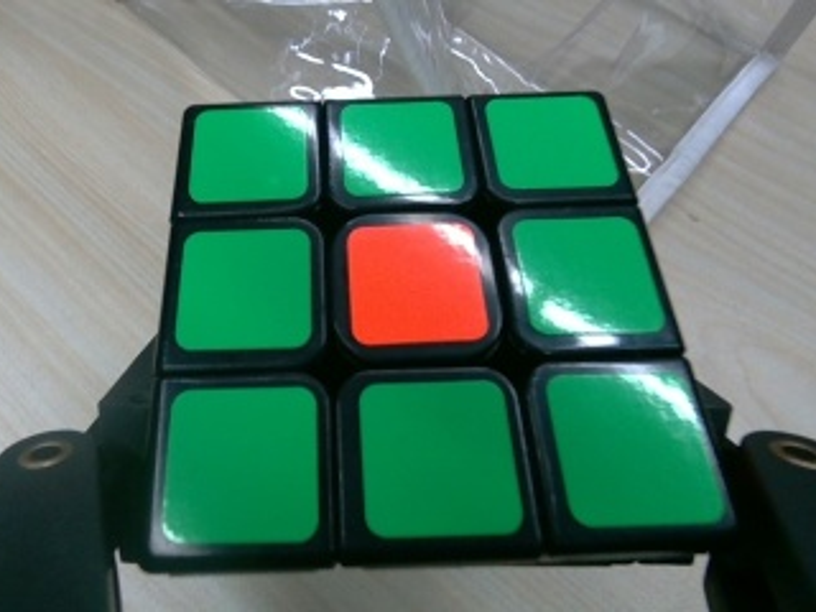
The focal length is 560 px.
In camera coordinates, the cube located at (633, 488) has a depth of 6.0 centimeters.
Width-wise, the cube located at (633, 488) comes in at 1.9 centimeters.
